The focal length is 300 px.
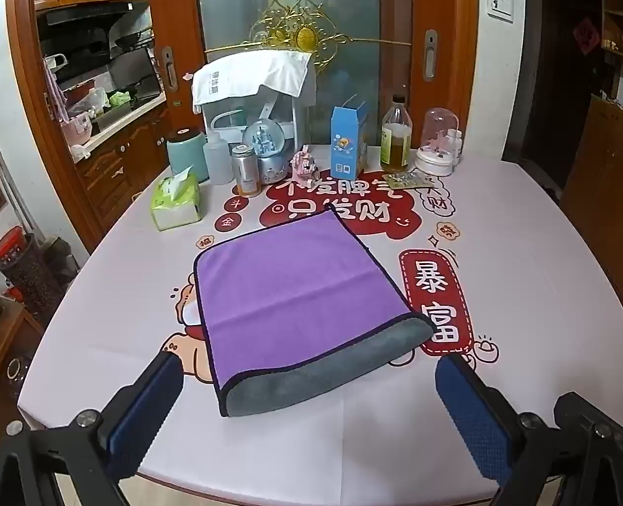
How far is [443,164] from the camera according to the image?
71.6 centimetres

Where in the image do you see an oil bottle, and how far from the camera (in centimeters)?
(395, 135), 67.1 centimeters

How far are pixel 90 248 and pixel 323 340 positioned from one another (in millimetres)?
1501

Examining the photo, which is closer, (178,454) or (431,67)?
(178,454)

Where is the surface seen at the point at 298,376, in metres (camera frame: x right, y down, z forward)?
(-0.015, 0.148, 0.342)

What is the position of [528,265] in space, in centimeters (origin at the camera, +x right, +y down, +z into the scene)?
(42.9, 1.8, 48.5)

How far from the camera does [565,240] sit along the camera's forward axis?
54.1cm

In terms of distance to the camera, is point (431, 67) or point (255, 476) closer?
point (255, 476)

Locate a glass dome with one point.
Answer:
(438, 142)

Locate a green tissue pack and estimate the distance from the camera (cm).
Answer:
[175,201], 57.4 cm

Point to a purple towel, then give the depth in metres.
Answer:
(298, 290), 0.458 metres

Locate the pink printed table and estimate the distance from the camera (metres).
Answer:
(529,241), 0.539 metres

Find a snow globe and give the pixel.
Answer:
(266, 152)

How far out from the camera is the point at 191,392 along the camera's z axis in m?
0.338

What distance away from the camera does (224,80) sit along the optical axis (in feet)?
2.108

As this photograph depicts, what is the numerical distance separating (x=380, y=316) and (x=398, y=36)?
2.561 feet

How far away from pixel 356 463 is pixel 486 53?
1009mm

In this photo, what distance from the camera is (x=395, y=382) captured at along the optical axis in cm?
34.4

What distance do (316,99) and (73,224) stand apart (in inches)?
50.87

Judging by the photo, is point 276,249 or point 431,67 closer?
point 276,249

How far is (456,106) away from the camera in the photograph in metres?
0.763

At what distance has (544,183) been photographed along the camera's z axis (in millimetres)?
2321

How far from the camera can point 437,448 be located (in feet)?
0.898
